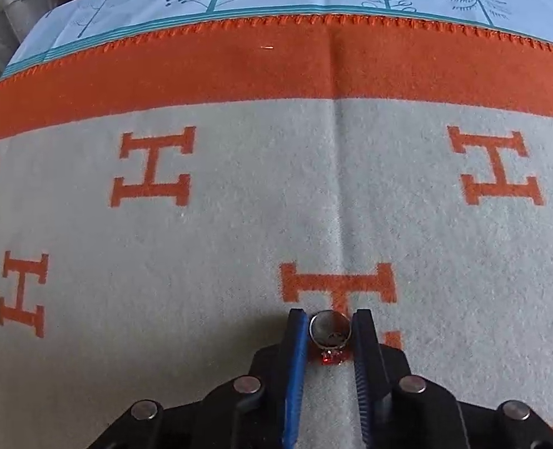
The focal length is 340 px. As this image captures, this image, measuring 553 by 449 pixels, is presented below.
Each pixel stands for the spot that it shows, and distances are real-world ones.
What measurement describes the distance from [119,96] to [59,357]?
6.07 inches

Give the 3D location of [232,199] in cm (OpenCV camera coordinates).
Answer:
(-2.0, -1.1, 15.4)

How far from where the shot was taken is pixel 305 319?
0.115m

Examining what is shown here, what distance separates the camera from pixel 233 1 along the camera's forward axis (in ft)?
0.709

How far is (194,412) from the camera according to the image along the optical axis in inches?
2.87

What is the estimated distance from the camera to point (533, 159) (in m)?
0.142

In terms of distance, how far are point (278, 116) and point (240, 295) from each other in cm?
9.0

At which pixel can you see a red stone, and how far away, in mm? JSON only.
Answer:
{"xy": [332, 357], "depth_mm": 124}

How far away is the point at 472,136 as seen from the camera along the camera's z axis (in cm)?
15.1

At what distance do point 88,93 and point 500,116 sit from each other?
260 millimetres

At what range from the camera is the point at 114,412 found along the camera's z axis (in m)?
0.126

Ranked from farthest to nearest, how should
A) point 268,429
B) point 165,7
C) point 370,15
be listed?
point 165,7 → point 370,15 → point 268,429

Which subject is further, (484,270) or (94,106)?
(94,106)

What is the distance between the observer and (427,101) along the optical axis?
161 mm

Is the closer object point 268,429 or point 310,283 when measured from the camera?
point 268,429

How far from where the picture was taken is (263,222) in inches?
5.82

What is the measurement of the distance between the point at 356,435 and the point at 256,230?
0.311 ft

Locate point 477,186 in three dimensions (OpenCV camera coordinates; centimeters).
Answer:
(9.4, -1.8, 14.1)
